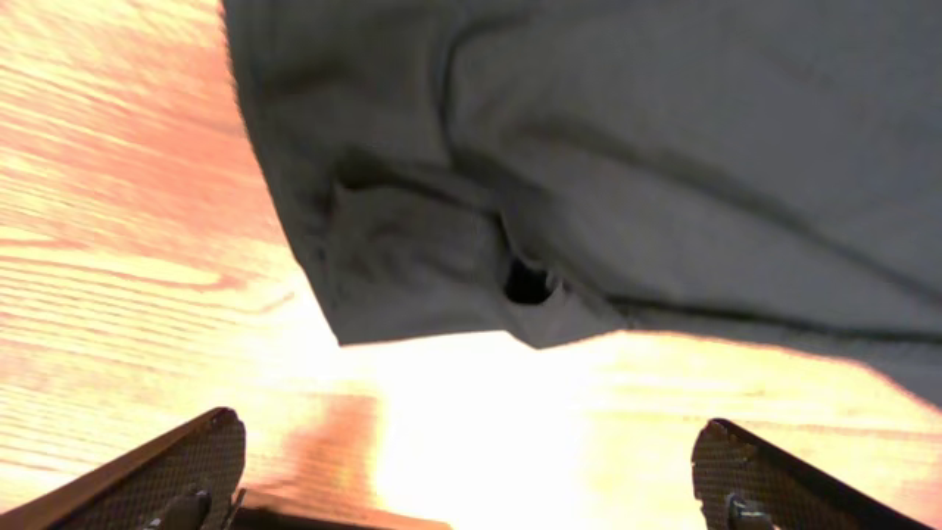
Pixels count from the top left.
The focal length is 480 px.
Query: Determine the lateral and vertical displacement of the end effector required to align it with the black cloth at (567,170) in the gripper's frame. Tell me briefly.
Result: Adjust 5.1 centimeters right and 0.5 centimeters up.
